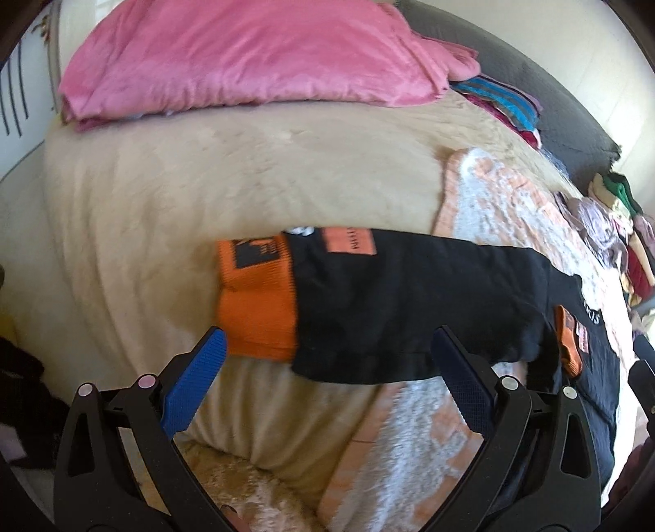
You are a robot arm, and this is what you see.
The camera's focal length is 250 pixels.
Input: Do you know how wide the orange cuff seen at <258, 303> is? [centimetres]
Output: 4.8
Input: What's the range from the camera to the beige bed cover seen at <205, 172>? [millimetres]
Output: 223
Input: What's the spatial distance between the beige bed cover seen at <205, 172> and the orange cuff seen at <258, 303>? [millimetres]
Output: 161
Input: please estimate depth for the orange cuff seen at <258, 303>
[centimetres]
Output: 14.4
